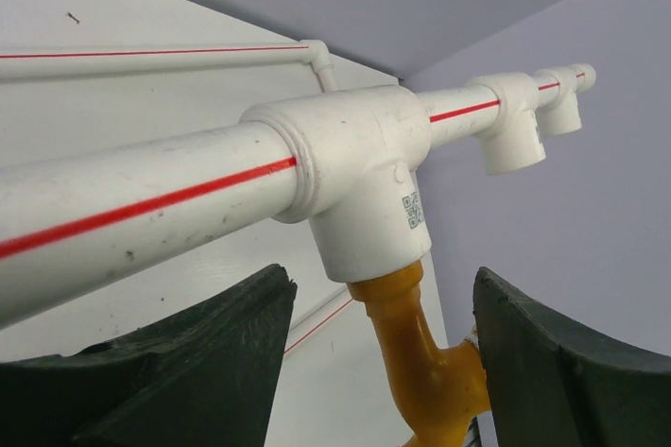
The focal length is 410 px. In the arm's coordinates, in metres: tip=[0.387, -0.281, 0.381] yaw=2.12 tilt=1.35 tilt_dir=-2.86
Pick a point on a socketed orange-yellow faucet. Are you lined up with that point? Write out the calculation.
Socketed orange-yellow faucet: at (424, 378)
Spot straight below the gripper: (380, 272)
Gap right in the image ≈ 0.018 m
Gap up in the image ≈ -0.037 m
Image right, in the arm's axes = (cos(yaw), sin(yaw)) = (cos(2.12), sin(2.12)) = (-0.522, 0.853)
Image up, in the arm's axes = (-sin(yaw), cos(yaw)) = (-0.853, -0.522)
Move = gap right × image right + gap up × image up = 0.018 × (-0.522, 0.853) + (-0.037) × (-0.853, -0.522) = (0.022, 0.035) m
Target = tip + move = (0.387, -0.281) + (0.022, 0.035) = (0.409, -0.246) m
Distance to move = √(0.022² + 0.035²) = 0.041 m
Lined up (within 0.02 m)? 0.041 ≥ 0.02, so no
